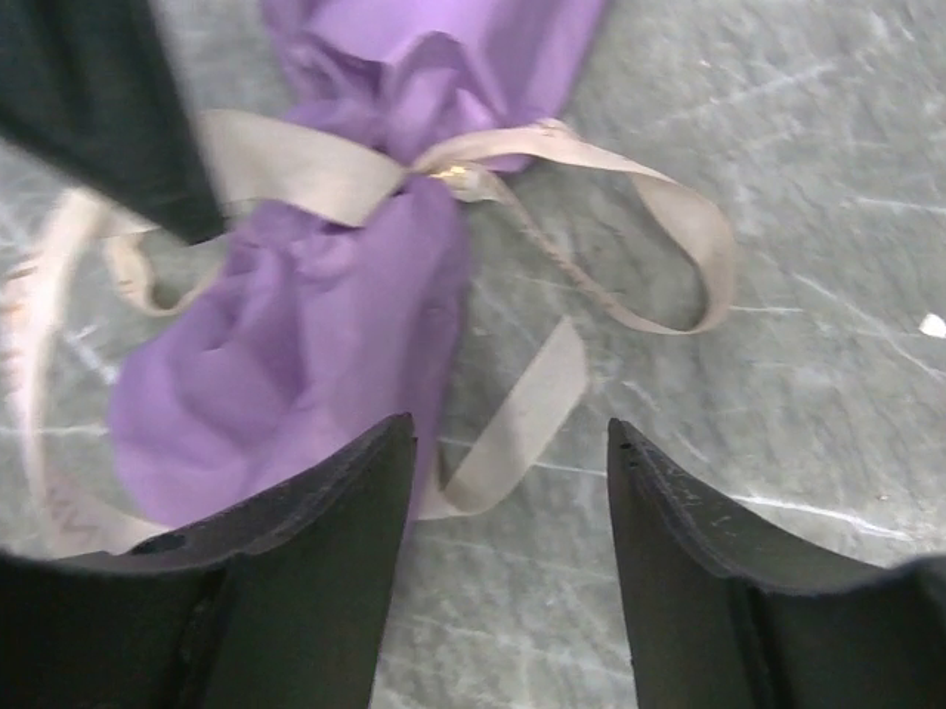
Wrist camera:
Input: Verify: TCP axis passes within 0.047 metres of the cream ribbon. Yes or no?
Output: No
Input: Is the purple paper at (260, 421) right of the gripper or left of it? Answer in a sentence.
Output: I'd say left.
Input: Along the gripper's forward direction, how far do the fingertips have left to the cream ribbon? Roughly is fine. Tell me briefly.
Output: 0.09 metres forward.
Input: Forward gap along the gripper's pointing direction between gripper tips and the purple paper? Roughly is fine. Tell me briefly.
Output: 0.05 metres forward.
